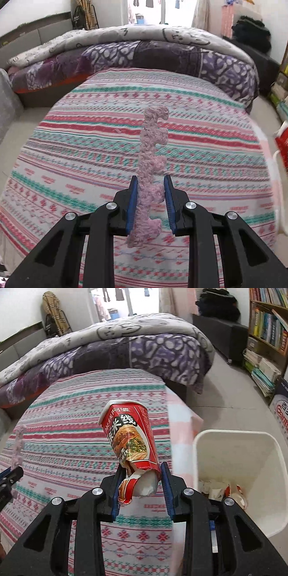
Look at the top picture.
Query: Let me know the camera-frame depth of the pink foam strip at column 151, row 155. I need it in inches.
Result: Depth: 4.7 inches.
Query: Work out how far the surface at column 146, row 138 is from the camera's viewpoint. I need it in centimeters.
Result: About 12.5 centimeters from the camera.
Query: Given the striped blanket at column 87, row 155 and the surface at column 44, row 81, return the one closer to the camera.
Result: Going with the striped blanket at column 87, row 155.
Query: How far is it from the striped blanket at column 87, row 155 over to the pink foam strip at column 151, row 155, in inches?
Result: Somewhere around 6.6 inches.
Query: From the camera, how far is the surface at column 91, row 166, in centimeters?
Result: The depth is 22.9 centimeters.
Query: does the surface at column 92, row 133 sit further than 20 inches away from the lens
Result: no
